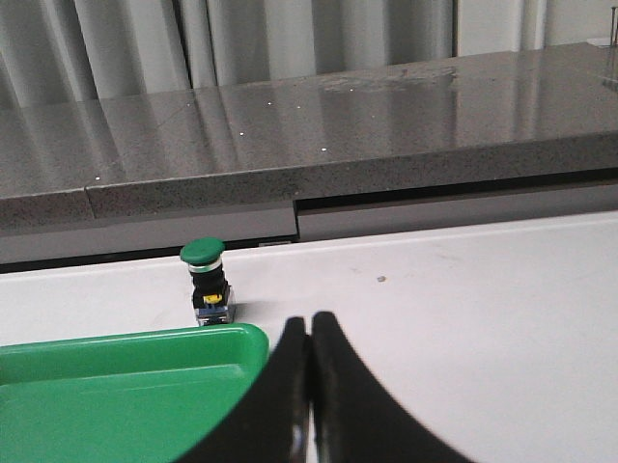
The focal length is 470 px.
L/R of the green cap w.r.t. gripper - Left
forward reach from fingertips to the green cap - 27.2 cm
